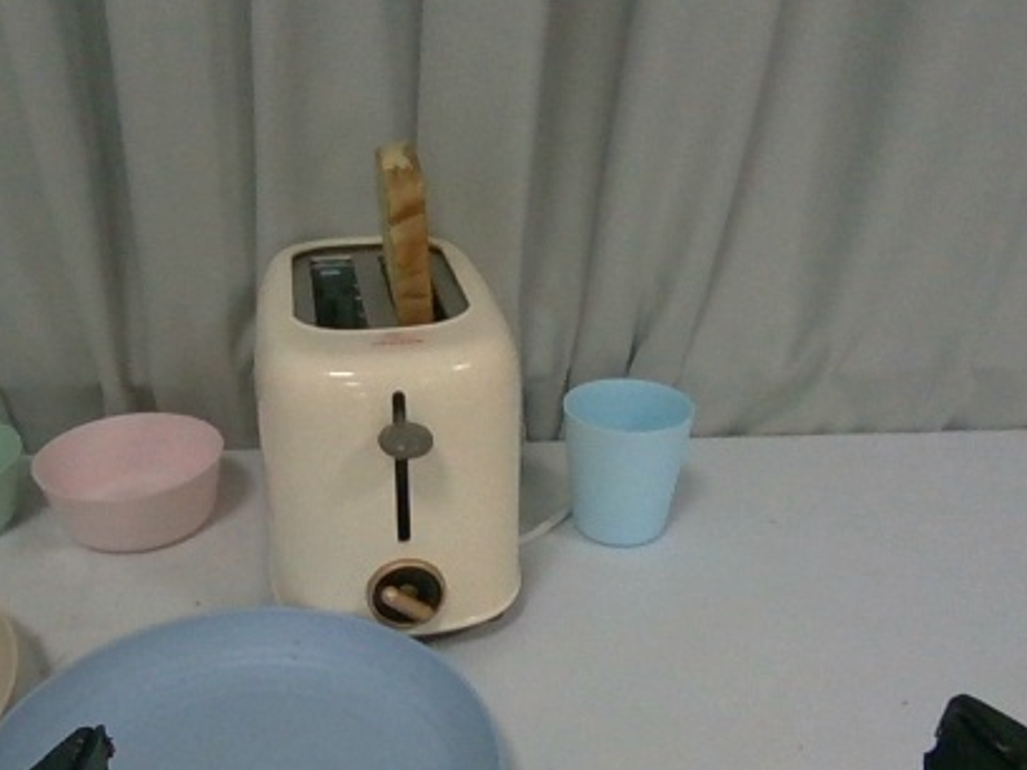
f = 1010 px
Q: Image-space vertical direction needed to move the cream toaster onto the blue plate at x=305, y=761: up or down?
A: Down
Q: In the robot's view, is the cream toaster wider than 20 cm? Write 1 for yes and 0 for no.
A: 0
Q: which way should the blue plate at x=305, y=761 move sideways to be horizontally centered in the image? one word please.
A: Right
